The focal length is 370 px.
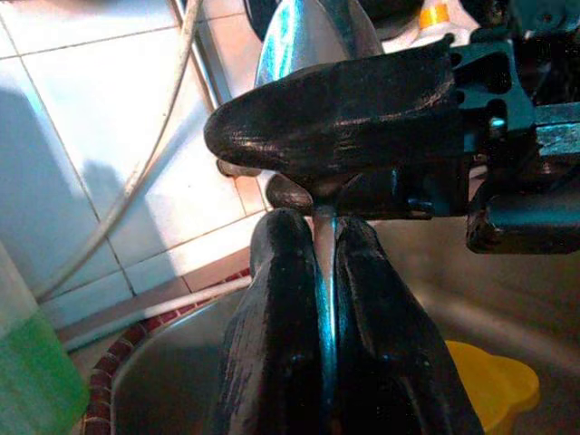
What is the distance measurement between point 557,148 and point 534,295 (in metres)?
0.383

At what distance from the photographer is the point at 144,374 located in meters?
0.338

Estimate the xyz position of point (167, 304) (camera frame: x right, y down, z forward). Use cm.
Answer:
(-13.3, 8.9, 38.3)

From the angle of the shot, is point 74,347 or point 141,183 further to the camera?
point 141,183

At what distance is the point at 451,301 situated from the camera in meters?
0.463

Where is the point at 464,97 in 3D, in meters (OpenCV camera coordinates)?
(0.034, -0.025, 0.072)

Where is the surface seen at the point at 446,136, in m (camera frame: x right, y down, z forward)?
(0.029, -0.016, 0.068)

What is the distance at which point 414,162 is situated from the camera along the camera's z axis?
0.073 m

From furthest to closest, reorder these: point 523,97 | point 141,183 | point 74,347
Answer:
point 141,183
point 74,347
point 523,97

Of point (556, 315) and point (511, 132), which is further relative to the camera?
point (556, 315)

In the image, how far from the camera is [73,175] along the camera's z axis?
1.287 feet

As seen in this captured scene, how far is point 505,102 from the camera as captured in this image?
0.070 meters

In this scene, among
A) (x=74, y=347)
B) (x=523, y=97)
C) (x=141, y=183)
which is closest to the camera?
(x=523, y=97)

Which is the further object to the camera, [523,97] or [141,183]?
[141,183]

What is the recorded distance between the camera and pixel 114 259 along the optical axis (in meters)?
0.425

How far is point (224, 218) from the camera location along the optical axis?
479mm

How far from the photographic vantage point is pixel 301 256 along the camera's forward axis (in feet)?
0.242

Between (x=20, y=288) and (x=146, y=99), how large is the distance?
0.249 m

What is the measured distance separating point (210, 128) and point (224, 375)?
0.055 m

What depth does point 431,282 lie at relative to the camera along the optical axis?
477mm

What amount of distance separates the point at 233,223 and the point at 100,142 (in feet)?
0.598

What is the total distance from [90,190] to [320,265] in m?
0.397

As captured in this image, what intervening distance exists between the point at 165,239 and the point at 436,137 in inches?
16.69
